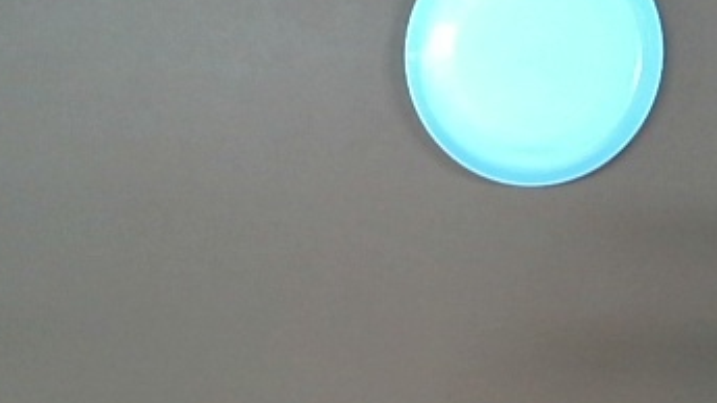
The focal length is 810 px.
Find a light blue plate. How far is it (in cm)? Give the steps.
Location: (533, 55)
Endpoints: (404, 52), (664, 52)
Size in pixels = 664 - 404 = 260 px
True size ≈ 18.8 cm
Depth = focal length * true size / size in pixels = 810 * 18.8 / 260 = 58.6 cm
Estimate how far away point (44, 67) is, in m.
0.612
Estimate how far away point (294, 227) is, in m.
0.630
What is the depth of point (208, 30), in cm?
60.2
